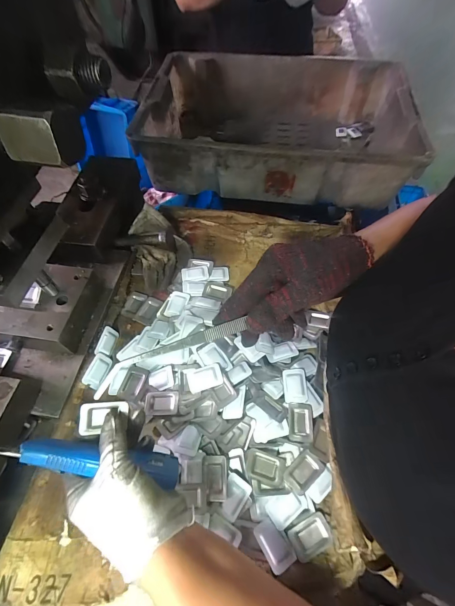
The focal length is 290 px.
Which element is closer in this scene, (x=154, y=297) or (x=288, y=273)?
(x=288, y=273)

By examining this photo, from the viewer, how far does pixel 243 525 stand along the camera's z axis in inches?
11.14

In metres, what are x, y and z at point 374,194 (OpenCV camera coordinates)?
(0.306, -0.226, 0.597)

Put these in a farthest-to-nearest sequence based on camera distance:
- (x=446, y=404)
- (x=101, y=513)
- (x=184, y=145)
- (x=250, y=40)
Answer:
(x=250, y=40)
(x=184, y=145)
(x=101, y=513)
(x=446, y=404)

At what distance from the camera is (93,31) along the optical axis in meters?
1.20

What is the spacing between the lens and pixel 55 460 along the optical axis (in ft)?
0.75

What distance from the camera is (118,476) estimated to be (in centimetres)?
21.1

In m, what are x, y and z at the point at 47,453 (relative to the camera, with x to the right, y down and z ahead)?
(-0.145, 0.121, 0.230)

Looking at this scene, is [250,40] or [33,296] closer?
[33,296]

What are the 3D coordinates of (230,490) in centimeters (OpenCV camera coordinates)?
(0.3, 19.0, 29.1)

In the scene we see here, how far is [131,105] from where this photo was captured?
1.34 meters

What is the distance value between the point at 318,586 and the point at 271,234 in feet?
1.38

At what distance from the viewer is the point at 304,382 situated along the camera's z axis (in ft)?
1.13

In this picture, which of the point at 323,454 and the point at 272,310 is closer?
the point at 272,310

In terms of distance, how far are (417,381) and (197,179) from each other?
561 mm

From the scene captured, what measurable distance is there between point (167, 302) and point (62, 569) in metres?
0.29

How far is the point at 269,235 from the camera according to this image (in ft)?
1.54

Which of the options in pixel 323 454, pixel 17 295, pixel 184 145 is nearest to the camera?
pixel 17 295

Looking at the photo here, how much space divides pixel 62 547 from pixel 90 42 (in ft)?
5.73

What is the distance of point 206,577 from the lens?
19.4cm

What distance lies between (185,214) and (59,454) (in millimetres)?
394

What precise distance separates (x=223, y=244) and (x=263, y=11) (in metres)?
0.56

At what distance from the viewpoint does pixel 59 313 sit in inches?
13.17
